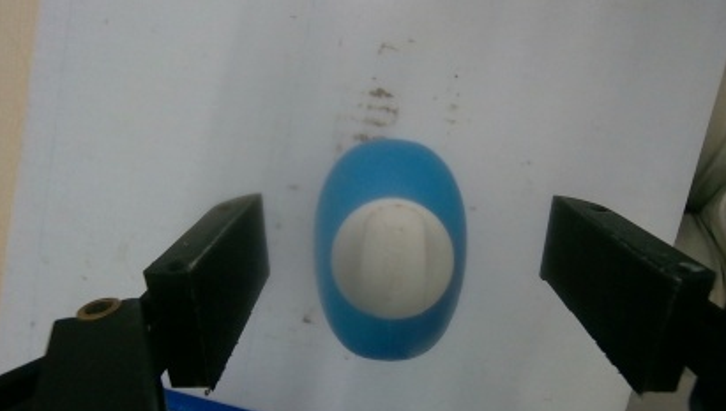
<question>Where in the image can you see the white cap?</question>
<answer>(393,249)</answer>
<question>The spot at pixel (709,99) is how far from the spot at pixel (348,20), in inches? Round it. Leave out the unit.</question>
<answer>10</answer>
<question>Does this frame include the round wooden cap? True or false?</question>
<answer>False</answer>
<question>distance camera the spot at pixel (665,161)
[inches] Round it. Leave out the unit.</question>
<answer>11</answer>
